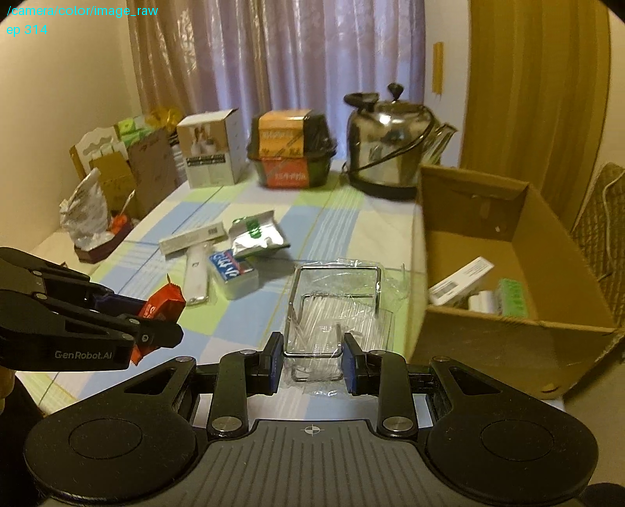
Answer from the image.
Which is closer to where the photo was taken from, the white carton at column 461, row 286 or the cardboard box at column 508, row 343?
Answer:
the cardboard box
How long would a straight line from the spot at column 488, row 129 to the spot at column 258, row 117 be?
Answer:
61 cm
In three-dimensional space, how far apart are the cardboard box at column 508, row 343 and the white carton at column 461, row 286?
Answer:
11 cm
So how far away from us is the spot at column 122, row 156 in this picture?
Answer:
104 cm
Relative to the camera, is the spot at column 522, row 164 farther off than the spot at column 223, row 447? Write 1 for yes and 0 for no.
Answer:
1
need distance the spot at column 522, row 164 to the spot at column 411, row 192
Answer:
44 cm
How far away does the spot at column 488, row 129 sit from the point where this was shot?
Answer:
63 cm
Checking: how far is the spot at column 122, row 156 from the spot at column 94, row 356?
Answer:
132 cm
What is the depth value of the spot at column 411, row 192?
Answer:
59 cm
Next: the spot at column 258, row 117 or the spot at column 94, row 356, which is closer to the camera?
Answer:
the spot at column 94, row 356
